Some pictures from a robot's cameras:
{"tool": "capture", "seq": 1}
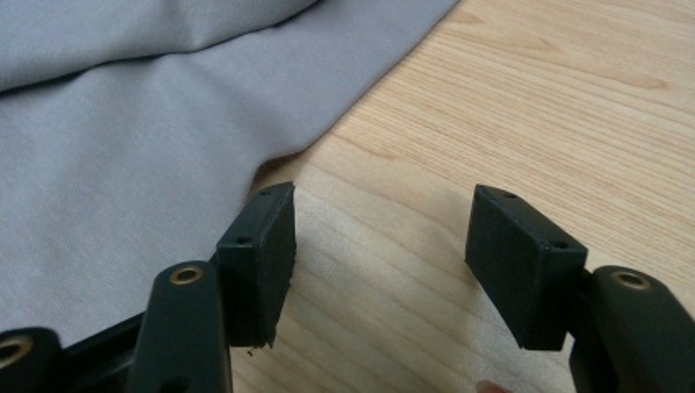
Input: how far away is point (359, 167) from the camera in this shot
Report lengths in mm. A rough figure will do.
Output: 126 millimetres.
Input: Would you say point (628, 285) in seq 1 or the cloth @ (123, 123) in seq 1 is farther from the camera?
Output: The cloth @ (123, 123) in seq 1.
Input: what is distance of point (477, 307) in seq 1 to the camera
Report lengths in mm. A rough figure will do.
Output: 104 millimetres.
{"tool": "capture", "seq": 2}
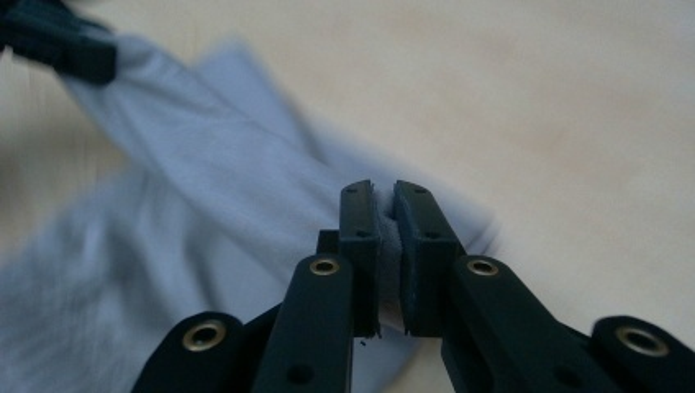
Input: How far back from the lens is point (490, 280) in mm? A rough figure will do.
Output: 68 millimetres.
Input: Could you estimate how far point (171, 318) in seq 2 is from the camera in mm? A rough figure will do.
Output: 181 millimetres.
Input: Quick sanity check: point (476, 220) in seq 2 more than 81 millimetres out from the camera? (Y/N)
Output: Y.
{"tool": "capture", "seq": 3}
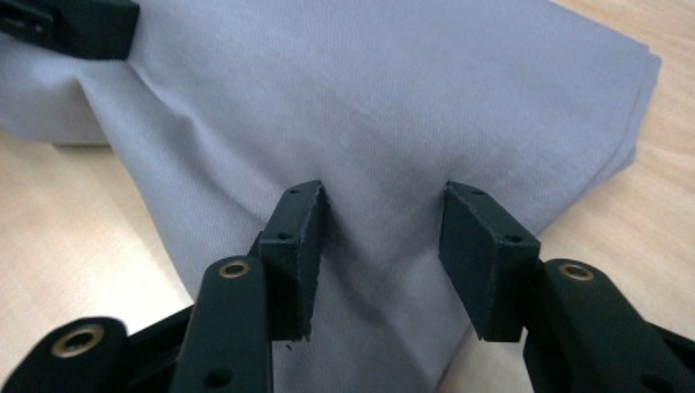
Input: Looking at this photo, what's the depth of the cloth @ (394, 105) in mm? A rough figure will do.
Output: 107 millimetres.
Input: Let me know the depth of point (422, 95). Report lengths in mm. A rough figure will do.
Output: 101 millimetres.
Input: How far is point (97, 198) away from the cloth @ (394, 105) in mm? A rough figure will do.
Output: 112 millimetres.
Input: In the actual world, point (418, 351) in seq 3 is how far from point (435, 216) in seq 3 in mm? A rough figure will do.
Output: 34 millimetres.
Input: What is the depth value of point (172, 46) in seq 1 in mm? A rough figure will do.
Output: 149 millimetres.
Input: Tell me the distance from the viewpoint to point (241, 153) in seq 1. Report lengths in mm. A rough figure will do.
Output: 108 millimetres.
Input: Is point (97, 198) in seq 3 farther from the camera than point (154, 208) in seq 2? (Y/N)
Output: N.
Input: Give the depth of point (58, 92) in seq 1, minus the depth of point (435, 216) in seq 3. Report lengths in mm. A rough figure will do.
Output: 39 millimetres.
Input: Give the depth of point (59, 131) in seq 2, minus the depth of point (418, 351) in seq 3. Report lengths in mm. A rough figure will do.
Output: 186 millimetres.
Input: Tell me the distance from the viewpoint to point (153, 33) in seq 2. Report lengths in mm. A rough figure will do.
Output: 343 millimetres.
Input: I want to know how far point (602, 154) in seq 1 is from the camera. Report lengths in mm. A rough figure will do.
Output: 132 millimetres.
